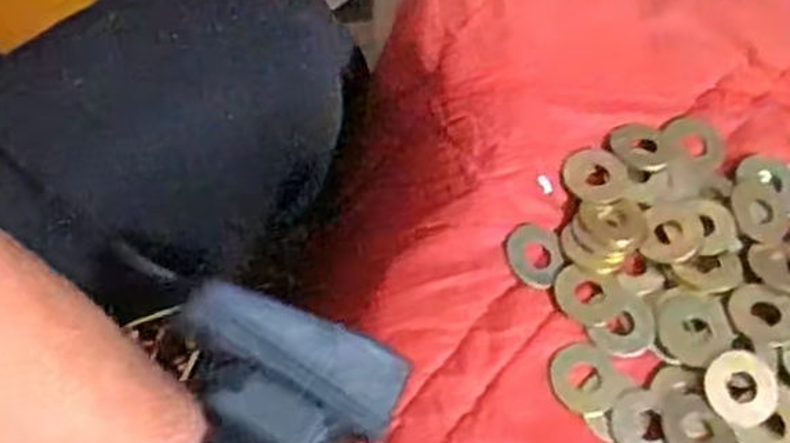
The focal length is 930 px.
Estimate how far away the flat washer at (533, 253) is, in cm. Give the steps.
Opposite edges: (534, 224), (534, 289)
Real size: about 2.4 cm
Size in the image = 289 - 224 = 65 px
Depth = focal length * real size / size in the image = 930 * 2.4 / 65 = 34.3 cm
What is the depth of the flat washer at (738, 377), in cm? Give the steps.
Opposite edges: (743, 350), (743, 430)
Real size: about 2.8 cm
Size in the image = 430 - 350 = 80 px
Depth = focal length * real size / size in the image = 930 * 2.8 / 80 = 32.5 cm
